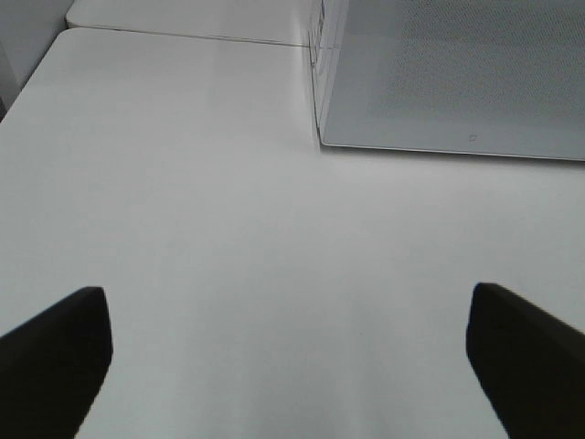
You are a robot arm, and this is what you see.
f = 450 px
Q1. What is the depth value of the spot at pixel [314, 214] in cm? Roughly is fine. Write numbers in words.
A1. forty-nine centimetres

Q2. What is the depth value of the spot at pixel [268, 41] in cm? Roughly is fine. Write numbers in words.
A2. seventy-three centimetres

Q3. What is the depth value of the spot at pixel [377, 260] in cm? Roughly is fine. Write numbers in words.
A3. forty-five centimetres

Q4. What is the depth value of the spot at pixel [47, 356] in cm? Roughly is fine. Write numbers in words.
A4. nine centimetres

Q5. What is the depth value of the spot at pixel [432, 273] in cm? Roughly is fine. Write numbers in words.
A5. forty-four centimetres

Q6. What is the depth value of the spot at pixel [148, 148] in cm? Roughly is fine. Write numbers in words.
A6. fifty-three centimetres

